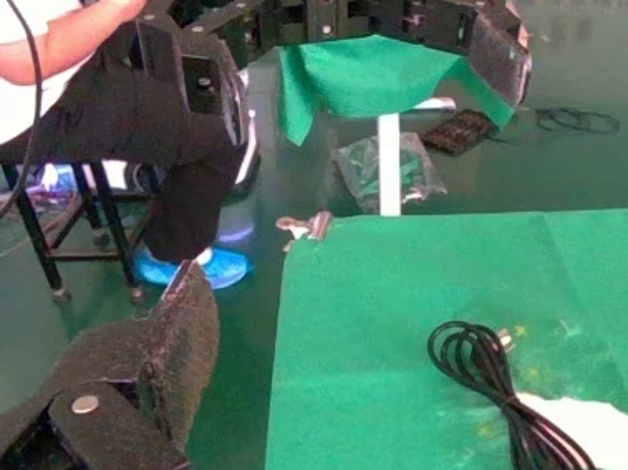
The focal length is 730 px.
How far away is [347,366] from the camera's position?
28.03 inches

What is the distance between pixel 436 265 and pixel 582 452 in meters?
0.30

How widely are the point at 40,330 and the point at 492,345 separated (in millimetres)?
490

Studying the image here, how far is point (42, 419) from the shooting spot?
0.10m

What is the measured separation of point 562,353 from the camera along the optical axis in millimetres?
700

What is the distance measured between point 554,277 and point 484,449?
0.27 meters

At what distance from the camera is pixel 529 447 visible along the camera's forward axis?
0.60 meters

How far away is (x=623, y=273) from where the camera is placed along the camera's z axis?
0.80 metres

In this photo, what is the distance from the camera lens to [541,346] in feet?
2.33

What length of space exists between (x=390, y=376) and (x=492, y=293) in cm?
17.1

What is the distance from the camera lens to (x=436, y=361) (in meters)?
0.70

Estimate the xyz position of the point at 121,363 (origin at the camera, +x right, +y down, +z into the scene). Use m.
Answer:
(-0.028, 0.019, 0.113)

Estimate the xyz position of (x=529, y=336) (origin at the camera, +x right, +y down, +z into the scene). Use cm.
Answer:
(22.2, 10.5, 72.3)

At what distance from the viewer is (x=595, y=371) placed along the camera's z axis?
0.67m

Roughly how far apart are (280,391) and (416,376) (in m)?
0.13

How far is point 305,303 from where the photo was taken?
80.1cm

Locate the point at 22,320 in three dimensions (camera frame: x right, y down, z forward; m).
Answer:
(-0.321, 0.095, 0.846)
